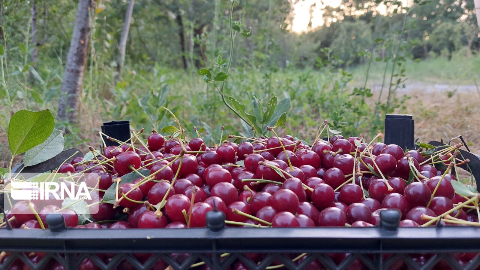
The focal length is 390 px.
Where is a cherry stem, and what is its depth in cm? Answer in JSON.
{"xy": [170, 187], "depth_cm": 27.4}
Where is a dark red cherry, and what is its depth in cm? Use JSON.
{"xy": [418, 214], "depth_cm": 26.1}
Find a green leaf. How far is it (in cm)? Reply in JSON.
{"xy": [29, 129], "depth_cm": 31.0}
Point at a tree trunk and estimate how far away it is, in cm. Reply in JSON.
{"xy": [182, 39], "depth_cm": 428.6}
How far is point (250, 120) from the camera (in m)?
0.470
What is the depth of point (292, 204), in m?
0.257
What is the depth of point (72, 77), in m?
0.786
